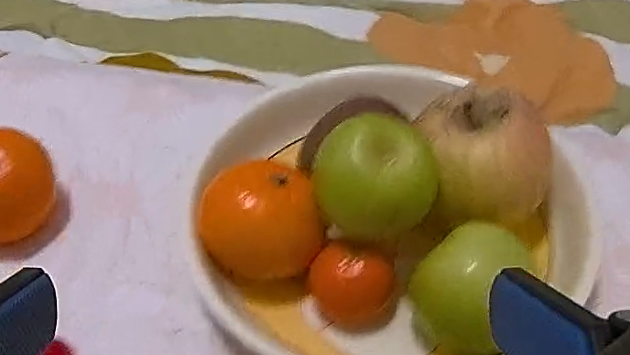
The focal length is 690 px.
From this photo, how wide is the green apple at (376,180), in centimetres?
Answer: approx. 5.2 centimetres
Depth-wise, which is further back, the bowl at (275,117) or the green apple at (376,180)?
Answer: the bowl
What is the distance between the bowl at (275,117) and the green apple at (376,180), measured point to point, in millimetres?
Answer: approx. 114 millimetres
